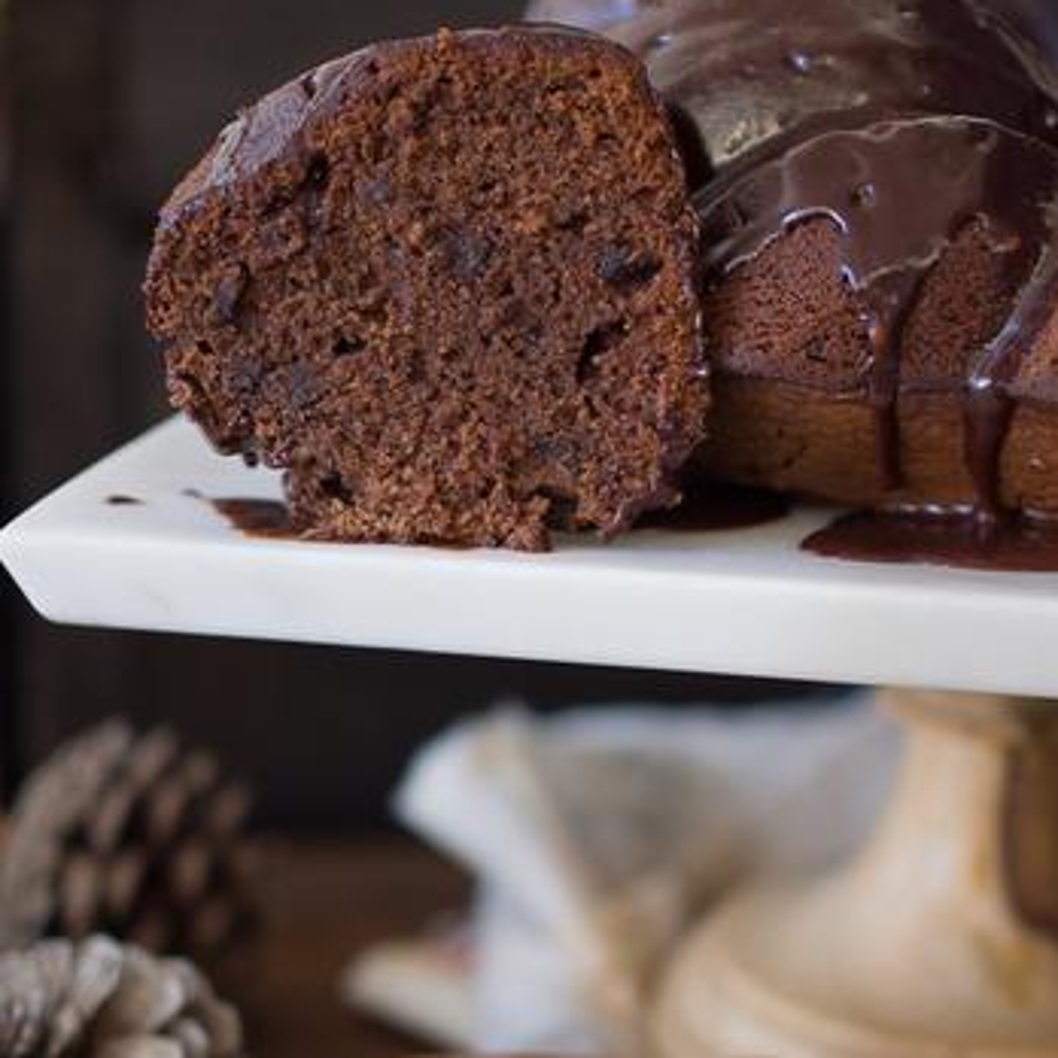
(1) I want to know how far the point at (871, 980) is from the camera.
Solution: approximately 70.2 cm
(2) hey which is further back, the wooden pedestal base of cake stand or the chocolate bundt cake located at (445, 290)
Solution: the wooden pedestal base of cake stand
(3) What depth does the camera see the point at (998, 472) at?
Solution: approximately 60.8 cm
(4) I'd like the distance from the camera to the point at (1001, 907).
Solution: approximately 70.4 cm
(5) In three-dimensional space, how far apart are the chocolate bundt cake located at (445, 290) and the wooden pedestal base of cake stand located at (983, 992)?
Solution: approximately 19.4 cm
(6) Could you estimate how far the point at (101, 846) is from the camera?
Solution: approximately 74.6 cm
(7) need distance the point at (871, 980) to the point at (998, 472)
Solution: approximately 13.7 cm
